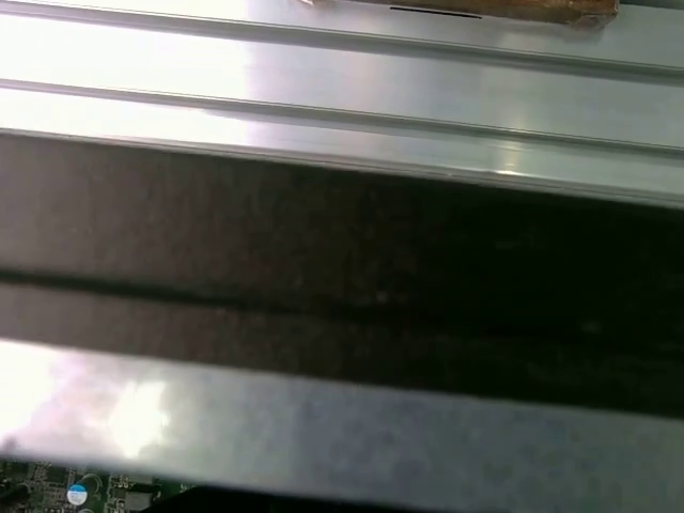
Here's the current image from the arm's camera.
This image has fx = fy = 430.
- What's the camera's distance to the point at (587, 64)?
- 20.4 centimeters.
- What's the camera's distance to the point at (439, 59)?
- 20.4 centimeters.
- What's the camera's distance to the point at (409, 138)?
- 20.2 centimeters.
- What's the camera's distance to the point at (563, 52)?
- 20.3 centimeters.
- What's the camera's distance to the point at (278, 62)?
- 20.4 centimeters.
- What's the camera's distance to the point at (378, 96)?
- 20.3 centimeters.
